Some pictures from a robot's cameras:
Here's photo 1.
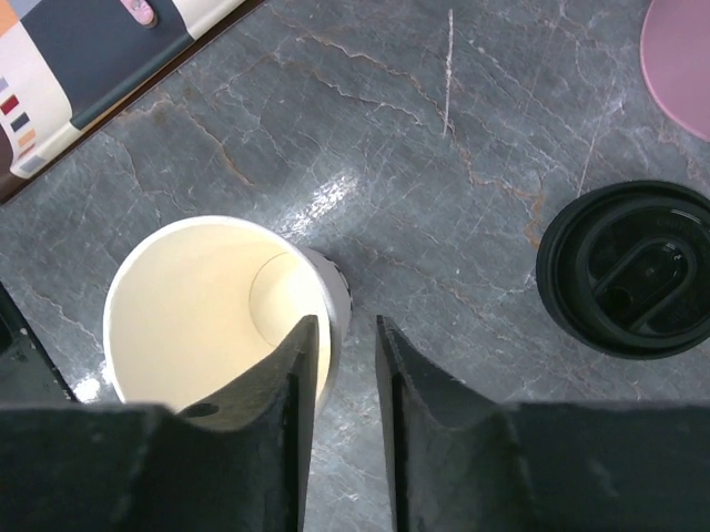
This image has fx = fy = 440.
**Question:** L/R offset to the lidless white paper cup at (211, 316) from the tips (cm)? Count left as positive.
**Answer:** 6.5

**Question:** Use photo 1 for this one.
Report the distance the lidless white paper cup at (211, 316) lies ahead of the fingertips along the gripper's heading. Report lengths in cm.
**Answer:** 3.5

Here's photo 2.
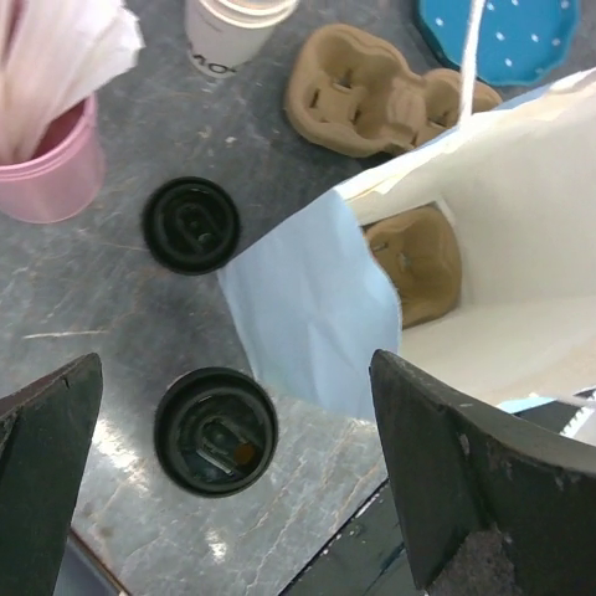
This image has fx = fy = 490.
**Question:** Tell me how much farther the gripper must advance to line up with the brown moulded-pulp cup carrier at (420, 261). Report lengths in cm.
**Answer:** 24.9

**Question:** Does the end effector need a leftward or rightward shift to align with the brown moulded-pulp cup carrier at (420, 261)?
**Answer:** right

